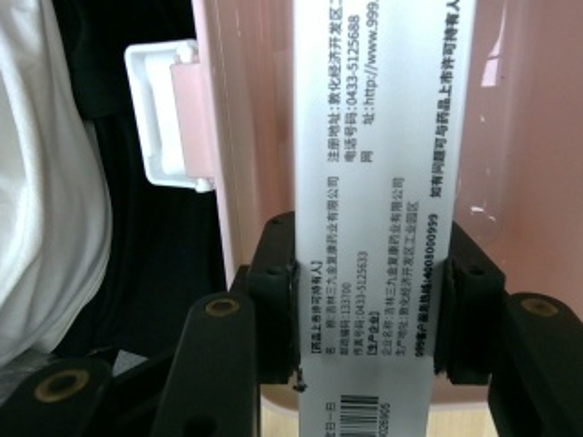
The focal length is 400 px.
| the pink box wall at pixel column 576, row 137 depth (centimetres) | 18 |
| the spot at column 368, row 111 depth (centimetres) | 7 |
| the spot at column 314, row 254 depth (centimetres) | 8 |
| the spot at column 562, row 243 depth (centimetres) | 18 |
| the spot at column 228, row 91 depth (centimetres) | 12 |
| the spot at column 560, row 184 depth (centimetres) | 19 |
